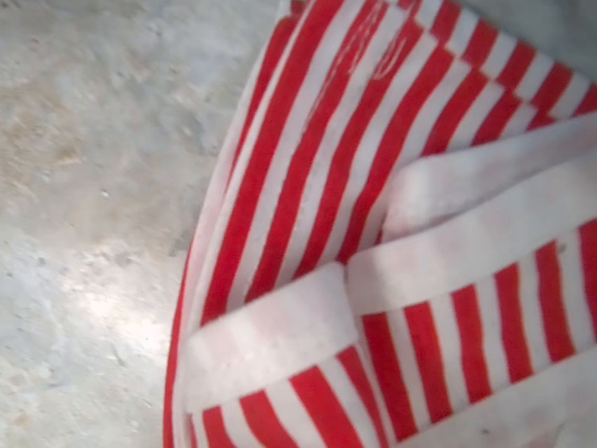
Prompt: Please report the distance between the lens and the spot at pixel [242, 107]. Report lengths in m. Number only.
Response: 0.121

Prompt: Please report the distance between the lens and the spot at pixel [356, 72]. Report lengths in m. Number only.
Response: 0.118

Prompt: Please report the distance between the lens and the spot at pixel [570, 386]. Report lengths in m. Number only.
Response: 0.114

